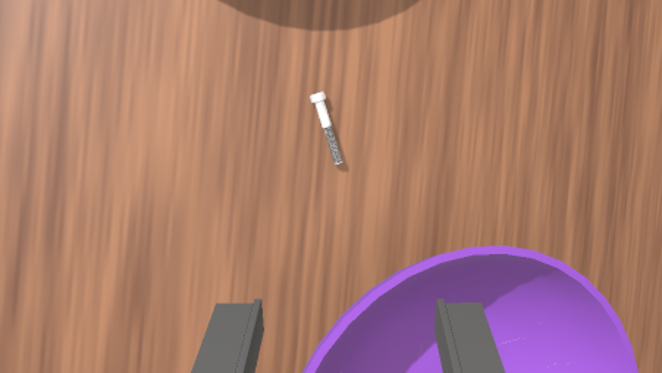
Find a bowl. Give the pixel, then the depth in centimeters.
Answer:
[532,331], 23.5 centimeters

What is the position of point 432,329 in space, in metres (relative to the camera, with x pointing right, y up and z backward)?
(0.046, -0.064, -0.235)

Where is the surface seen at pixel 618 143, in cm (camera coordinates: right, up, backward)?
(14.8, 2.2, -26.0)

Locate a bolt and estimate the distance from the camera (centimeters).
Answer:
(326, 125), 21.4 centimeters

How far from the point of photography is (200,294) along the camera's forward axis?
8.32 inches

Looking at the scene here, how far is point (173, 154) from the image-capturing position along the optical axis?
0.204 metres

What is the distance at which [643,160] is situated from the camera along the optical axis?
0.870ft

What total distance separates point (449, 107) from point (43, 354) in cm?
18.6

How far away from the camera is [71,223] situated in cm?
19.7

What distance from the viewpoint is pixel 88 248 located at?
20.0cm

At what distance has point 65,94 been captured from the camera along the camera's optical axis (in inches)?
7.61

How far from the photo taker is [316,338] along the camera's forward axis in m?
0.225

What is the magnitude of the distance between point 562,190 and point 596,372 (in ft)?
0.275

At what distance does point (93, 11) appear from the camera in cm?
19.3
